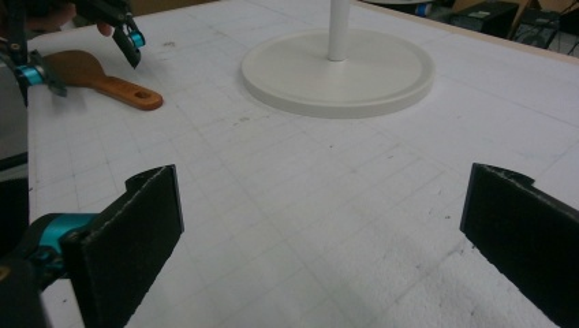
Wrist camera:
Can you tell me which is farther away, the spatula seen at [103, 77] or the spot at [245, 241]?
the spatula seen at [103, 77]

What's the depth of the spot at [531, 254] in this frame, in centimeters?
about 6.9 cm

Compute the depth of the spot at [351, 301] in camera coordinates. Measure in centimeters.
about 13.9 cm

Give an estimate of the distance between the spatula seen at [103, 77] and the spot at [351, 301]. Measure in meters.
about 0.333 m

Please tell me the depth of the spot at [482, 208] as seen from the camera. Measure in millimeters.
about 84 mm

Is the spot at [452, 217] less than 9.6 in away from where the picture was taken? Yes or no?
yes

